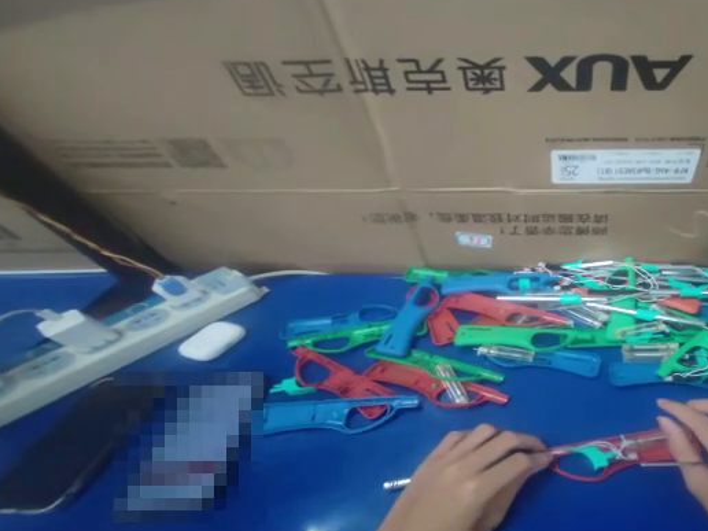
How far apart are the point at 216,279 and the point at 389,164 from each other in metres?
0.31

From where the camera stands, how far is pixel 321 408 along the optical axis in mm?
477

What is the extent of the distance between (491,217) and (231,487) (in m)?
0.46

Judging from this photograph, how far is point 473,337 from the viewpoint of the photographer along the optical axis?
47.3 centimetres

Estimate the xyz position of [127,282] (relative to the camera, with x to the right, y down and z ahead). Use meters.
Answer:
(-0.264, 0.032, 0.756)

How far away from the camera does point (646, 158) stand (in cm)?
35.8

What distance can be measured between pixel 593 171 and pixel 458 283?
9.66 inches

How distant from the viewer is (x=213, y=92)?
483mm

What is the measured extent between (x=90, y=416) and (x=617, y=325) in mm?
497

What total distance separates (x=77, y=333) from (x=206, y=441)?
23.5 centimetres

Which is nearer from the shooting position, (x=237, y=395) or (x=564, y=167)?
(x=564, y=167)

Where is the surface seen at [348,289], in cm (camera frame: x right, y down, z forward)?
(-0.3, 4.1, 63.2)

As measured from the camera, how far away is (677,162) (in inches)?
13.65

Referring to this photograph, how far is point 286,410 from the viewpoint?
19.53 inches

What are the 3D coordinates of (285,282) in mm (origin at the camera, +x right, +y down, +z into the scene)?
(-78, 31, 680)

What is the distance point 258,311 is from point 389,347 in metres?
0.20

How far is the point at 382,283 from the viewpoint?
0.62m

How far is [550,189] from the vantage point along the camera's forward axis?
433 mm

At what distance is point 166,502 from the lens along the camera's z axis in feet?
1.40
